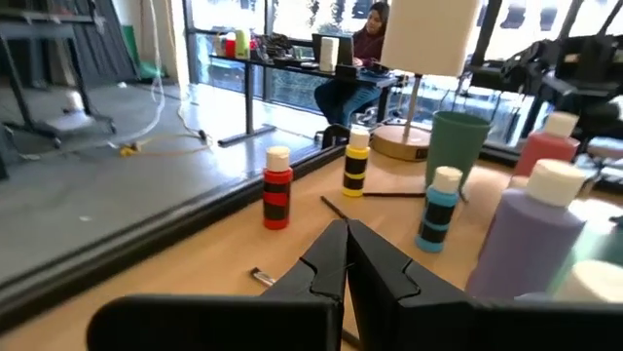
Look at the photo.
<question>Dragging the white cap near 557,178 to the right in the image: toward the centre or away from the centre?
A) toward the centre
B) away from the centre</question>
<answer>B)</answer>
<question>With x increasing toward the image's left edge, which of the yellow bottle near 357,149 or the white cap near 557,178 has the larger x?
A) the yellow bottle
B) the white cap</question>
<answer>A)</answer>
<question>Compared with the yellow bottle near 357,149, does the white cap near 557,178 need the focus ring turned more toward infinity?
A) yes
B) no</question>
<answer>B)</answer>
